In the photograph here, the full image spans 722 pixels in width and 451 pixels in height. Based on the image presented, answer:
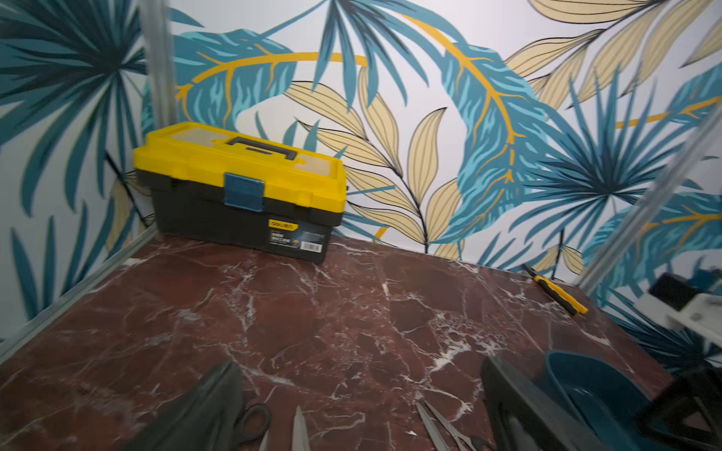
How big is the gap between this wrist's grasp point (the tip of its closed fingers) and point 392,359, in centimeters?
34.4

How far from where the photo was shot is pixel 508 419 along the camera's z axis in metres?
0.081

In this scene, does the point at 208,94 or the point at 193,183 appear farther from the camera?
the point at 208,94

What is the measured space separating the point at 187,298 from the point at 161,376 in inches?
4.56

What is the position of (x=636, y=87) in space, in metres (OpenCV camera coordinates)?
(0.627, -0.290, 0.573)

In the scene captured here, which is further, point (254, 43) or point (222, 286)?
point (254, 43)

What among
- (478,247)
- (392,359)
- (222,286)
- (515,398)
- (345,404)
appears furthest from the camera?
(478,247)

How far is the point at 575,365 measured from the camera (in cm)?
43.4

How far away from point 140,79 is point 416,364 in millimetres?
679

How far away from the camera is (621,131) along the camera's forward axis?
61.6 cm

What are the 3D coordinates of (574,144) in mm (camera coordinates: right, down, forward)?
(529, -183, 624)

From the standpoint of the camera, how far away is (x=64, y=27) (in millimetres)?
326

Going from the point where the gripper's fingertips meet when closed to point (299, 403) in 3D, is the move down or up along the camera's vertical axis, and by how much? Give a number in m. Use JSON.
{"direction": "down", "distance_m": 0.161}

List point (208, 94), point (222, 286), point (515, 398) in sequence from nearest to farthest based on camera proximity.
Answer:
point (515, 398) < point (222, 286) < point (208, 94)

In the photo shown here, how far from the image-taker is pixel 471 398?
0.382 metres

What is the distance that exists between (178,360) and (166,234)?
0.886 ft

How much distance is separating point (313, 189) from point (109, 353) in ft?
1.107

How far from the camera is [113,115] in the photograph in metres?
0.423

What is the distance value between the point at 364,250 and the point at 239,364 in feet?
1.197

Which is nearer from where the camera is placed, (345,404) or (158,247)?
(345,404)

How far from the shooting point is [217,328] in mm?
368

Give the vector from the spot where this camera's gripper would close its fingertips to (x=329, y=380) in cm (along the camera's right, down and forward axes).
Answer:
(-4.3, 15.3, 25.3)

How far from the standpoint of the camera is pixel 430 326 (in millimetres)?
480

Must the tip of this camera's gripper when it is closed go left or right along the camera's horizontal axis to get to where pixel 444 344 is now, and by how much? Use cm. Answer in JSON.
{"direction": "right", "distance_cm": 15.0}

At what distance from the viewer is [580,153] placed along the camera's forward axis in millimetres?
635

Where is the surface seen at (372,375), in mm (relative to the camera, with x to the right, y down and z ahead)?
(17, 208, 371)

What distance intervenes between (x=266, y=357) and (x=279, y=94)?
1.555 feet
